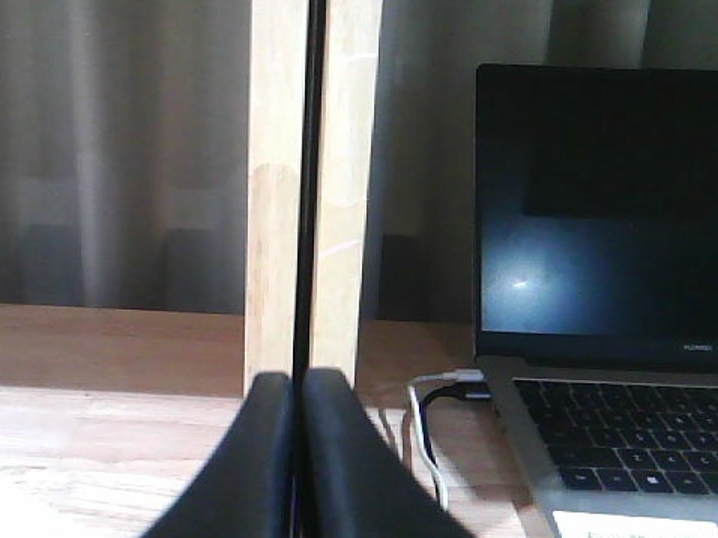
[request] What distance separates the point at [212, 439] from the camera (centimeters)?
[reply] Approximately 42.9cm.
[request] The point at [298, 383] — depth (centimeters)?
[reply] 28.2cm, roughly.
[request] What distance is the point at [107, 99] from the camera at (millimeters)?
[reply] 599mm.
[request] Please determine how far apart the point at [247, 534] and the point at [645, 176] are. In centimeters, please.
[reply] It comes to 52.6cm.
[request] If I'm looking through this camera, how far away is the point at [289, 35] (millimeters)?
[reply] I'd estimate 241mm.
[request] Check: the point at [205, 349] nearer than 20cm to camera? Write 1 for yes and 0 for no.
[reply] 0
